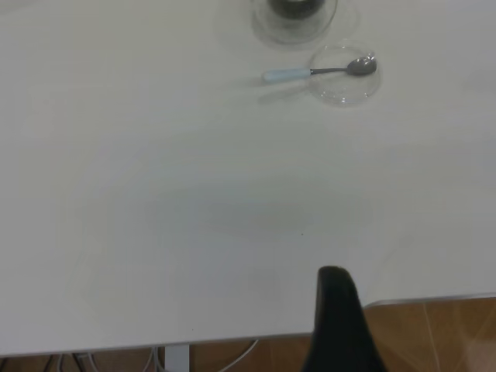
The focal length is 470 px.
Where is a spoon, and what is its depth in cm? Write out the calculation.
Position in the image: (362, 66)
Edge pixels: (265, 80), (376, 64)
Apparent size = √((376 - 265)² + (80 - 64)²) = 112 px
Actual size ≈ 13.5 cm
Distance from the camera = focal length × actual size / apparent size = 470 × 13.5 / 112 = 56.7 cm
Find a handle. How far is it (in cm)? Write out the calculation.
Position in the image: (277, 75)
Edge pixels: (262, 77), (310, 73)
Apparent size = √((310 - 262)² + (77 - 73)²) = 48 px
Actual size ≈ 5.8 cm
Distance from the camera = focal length × actual size / apparent size = 470 × 5.8 / 48 = 56.8 cm
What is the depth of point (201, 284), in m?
0.475
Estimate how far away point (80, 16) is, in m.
0.626
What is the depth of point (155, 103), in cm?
56.7
